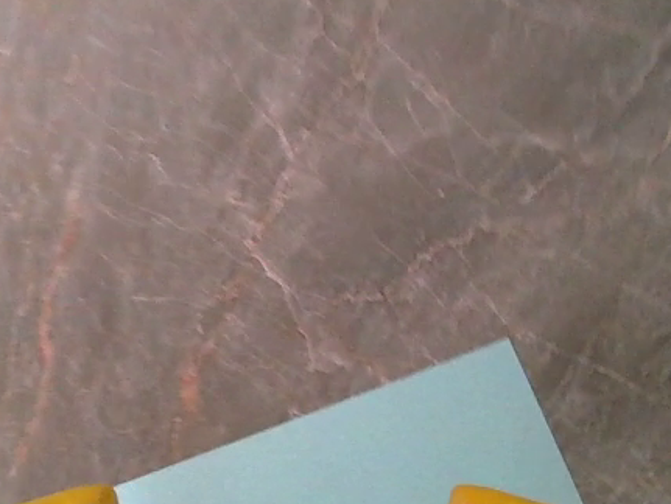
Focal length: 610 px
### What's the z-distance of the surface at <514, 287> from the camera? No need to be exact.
14 centimetres.

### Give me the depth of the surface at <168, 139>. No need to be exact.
21 centimetres.

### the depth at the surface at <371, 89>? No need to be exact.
16 centimetres.

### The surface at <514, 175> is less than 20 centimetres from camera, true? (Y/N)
Y.

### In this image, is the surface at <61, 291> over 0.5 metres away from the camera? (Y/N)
N.

